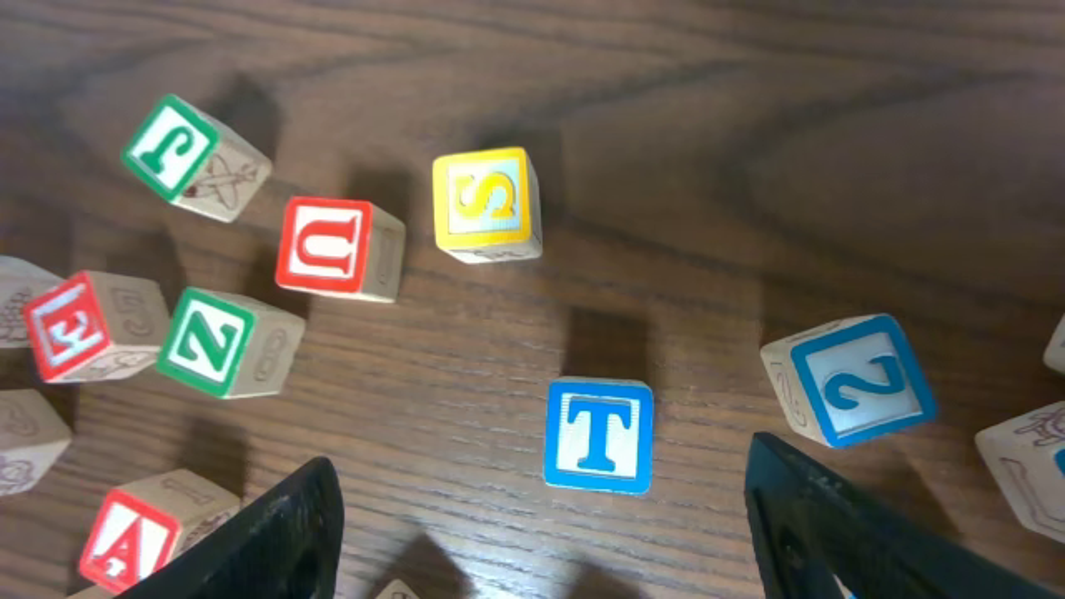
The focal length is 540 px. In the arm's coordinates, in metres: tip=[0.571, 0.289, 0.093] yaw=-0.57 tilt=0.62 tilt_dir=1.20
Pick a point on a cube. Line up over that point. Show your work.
Cube: at (130, 536)
Spot straight below the gripper: (558, 455)
Gap right in the picture ≈ -0.139 m
Gap up in the picture ≈ -0.028 m
Picture right, in the arm's axes = (cos(yaw), sin(yaw)) = (cos(-0.57), sin(-0.57)) = (0.842, -0.540)
Picture up, in the arm's axes = (-sin(yaw), cos(yaw)) = (0.540, 0.842)
Move = gap right · picture right + gap up · picture up = -0.139 · (0.842, -0.540) + (-0.028) · (0.540, 0.842) = (-0.132, 0.051) m
Goal = tip + move = (0.571, 0.289) + (-0.132, 0.051) = (0.439, 0.340) m
Length of the move = √((-0.132)² + 0.051²) = 0.142 m
Lined up before the move (within 0.02 m)? 0.142 ≥ 0.02, so no
